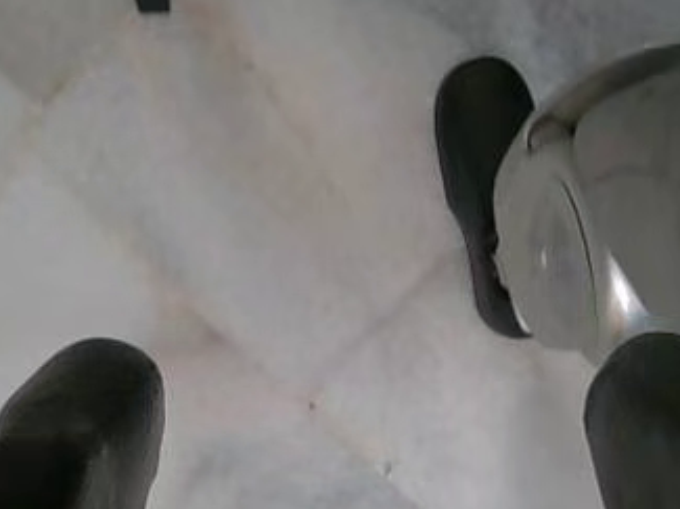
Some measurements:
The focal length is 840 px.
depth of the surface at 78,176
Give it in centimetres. approx. 57.5 centimetres
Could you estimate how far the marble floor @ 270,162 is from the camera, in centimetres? approx. 57.8 centimetres
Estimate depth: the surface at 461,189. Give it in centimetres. approx. 56.0 centimetres
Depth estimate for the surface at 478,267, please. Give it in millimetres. approx. 583 millimetres
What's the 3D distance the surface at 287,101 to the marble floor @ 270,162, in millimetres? approx. 41 millimetres
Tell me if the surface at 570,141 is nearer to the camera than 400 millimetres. yes
